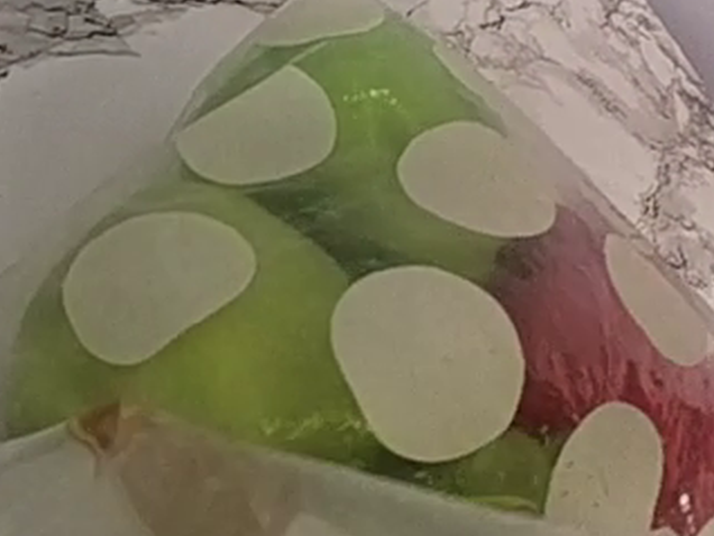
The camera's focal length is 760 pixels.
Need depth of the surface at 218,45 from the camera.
roughly 230 mm
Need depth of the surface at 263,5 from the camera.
roughly 253 mm
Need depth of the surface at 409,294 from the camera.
roughly 106 mm
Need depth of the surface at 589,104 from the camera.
roughly 380 mm
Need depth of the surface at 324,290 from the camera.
roughly 103 mm
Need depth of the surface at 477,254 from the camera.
roughly 114 mm
